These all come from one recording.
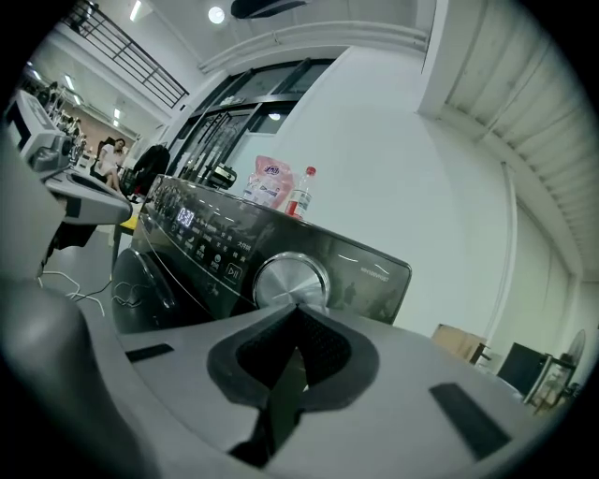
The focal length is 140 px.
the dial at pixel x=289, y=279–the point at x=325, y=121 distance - 139.5 cm
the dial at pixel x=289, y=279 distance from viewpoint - 12.3 cm
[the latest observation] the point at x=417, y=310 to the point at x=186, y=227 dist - 111.3 cm
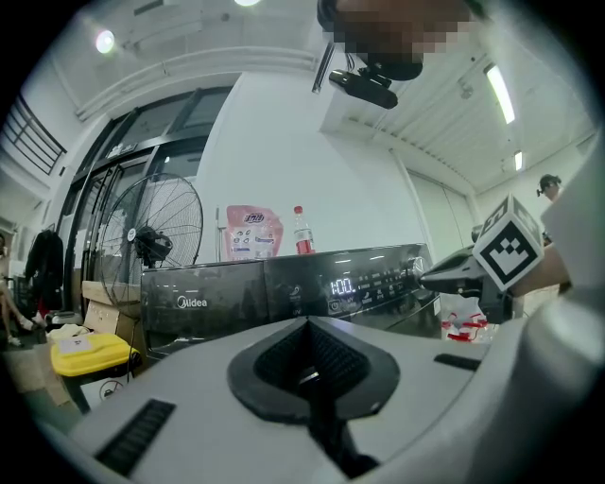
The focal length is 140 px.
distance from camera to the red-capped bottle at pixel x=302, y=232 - 47.4 cm
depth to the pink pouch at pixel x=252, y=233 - 47.8 cm
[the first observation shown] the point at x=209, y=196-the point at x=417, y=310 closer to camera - the point at x=209, y=196
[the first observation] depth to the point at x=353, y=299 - 11.6 cm
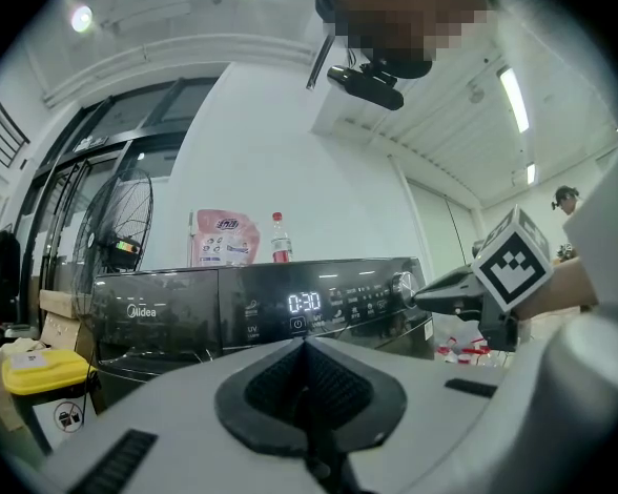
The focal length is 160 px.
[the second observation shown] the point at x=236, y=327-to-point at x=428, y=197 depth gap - 184.6 cm
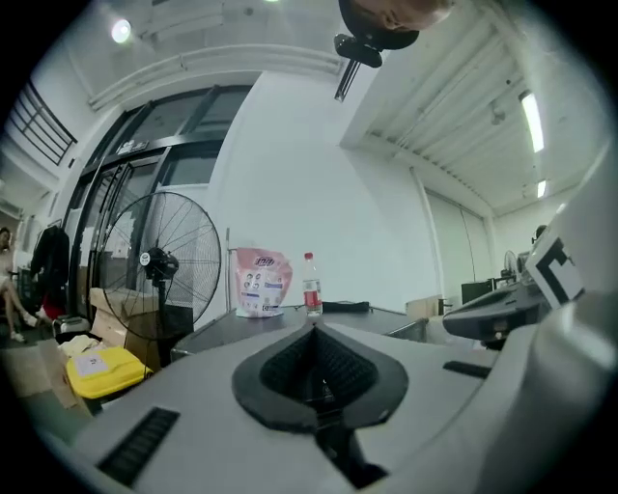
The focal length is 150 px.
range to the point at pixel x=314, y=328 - 10.1 cm
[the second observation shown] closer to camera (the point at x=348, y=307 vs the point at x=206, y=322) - the point at x=206, y=322
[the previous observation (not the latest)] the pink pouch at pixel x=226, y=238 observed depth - 45.9 cm
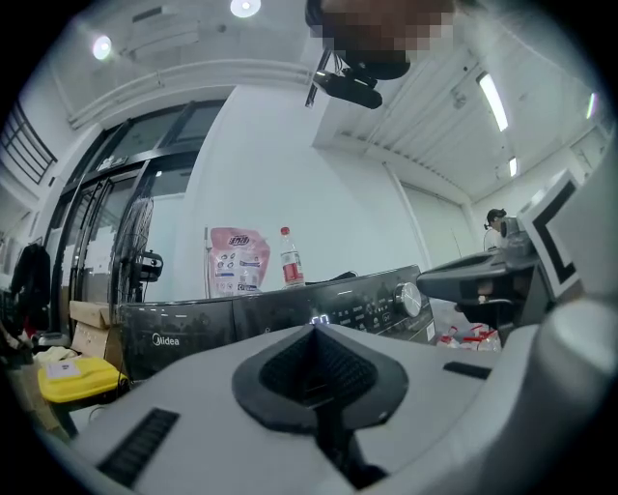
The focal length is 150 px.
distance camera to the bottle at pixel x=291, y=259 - 45.8 cm
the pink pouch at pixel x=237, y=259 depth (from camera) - 44.6 cm
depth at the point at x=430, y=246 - 187.0 cm
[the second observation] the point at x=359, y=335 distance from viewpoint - 7.6 cm
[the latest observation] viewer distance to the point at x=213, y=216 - 89.7 cm
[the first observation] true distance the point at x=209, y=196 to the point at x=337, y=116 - 137.7 cm
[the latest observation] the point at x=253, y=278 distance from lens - 44.9 cm
